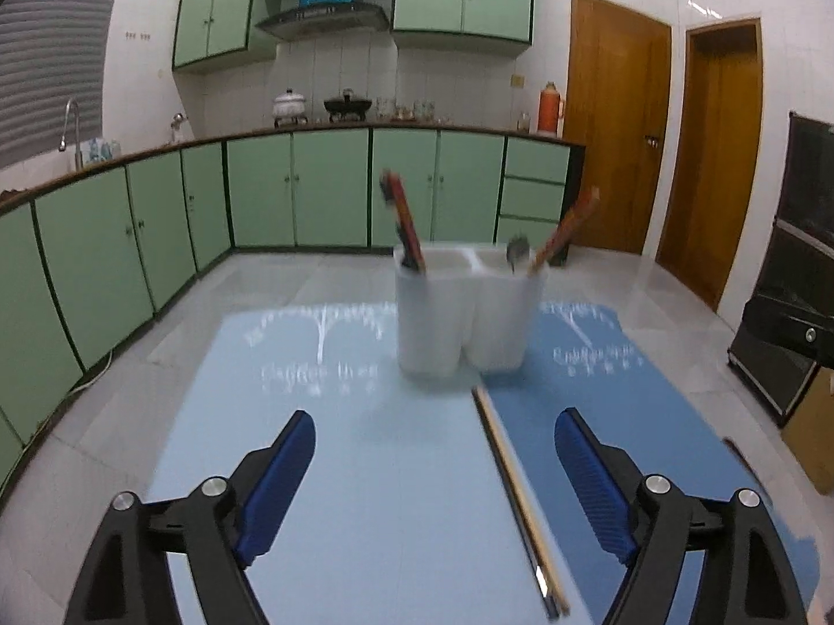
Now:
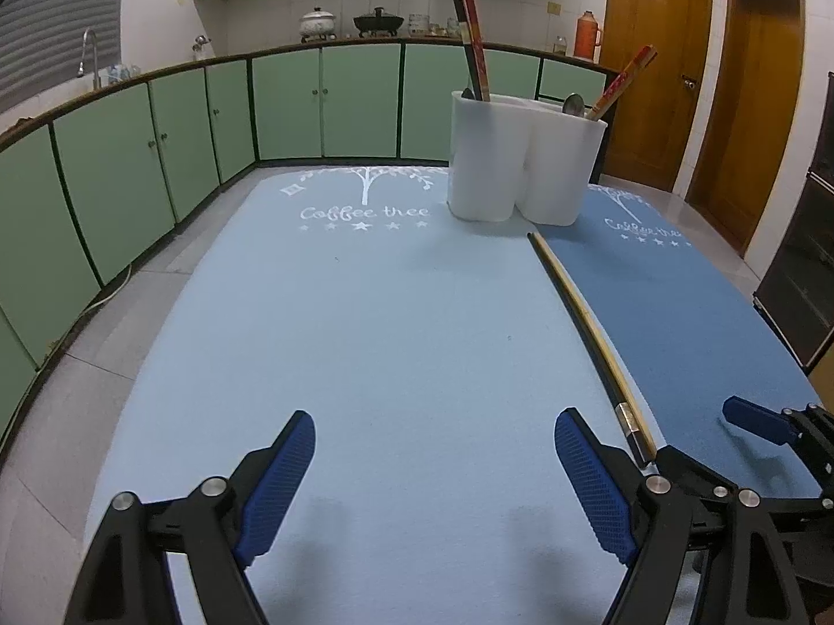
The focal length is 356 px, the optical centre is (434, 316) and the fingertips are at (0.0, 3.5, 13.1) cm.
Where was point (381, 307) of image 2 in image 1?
[333, 488]
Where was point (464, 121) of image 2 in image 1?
[405, 292]
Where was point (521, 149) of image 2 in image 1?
[461, 310]
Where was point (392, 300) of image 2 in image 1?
[342, 480]
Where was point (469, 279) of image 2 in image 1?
[411, 454]
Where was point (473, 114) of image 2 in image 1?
[413, 287]
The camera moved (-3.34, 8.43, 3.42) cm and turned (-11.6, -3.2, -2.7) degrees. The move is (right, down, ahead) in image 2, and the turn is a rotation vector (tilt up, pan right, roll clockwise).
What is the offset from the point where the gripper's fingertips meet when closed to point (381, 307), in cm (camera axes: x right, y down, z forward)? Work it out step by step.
Same point in image 1: (333, 488)
Lens distortion: too large to triangulate
Depth by eye ≈ 23.8 cm
Right of the camera = (x - centre x) × depth / focal length = (381 - 434) × 23.8 / 356 = -3.5 cm
Down from the camera = (y - centre y) × depth / focal length = (307 - 316) × 23.8 / 356 = -0.6 cm
From the fingertips = (right, down, depth) - fingertips = (-3.5, -0.6, 23.8) - (0.0, 3.5, 13.1) = (-3.5, -4.1, 10.7) cm
Would closing now pinch that exact spot? no
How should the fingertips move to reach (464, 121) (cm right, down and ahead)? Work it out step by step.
Same point in image 1: (405, 292)
Lens distortion: too large to triangulate
Depth by eye ≈ 28.0 cm
Right of the camera ≈ 2.6 cm
Down from the camera ≈ -17.2 cm
From the fingertips = (right, down, depth) - fingertips = (2.6, -17.2, 28.0) - (0.0, 3.5, 13.1) = (2.6, -20.7, 14.9) cm
Would closing now pinch that exact spot? no
